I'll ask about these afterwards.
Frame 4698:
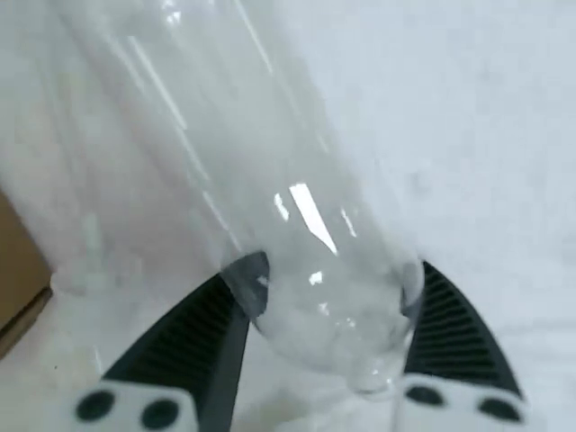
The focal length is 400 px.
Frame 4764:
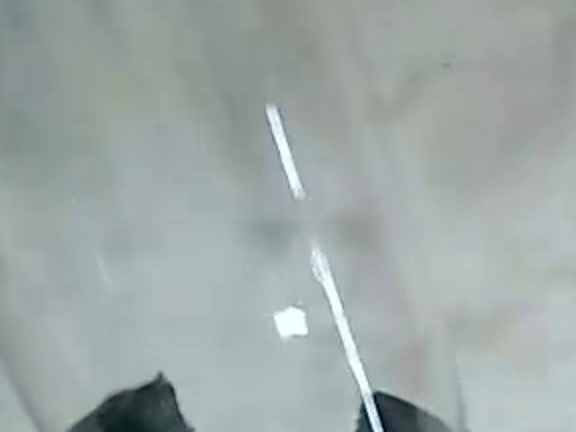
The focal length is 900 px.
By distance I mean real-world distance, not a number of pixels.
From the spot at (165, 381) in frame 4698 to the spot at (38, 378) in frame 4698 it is 100 millimetres.
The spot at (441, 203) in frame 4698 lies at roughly 132 millimetres from the camera.
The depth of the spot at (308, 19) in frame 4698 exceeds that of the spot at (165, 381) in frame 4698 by 23 millimetres.
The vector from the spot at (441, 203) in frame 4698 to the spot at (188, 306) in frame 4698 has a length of 85 millimetres.
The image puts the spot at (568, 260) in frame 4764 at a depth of 155 millimetres.
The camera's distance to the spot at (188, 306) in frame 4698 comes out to 119 millimetres.
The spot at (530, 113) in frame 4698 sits 121 millimetres from the camera.
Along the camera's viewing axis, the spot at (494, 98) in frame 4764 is 145 millimetres out.
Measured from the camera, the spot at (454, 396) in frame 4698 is 83 millimetres away.
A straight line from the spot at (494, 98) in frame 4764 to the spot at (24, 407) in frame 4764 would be 103 millimetres long.
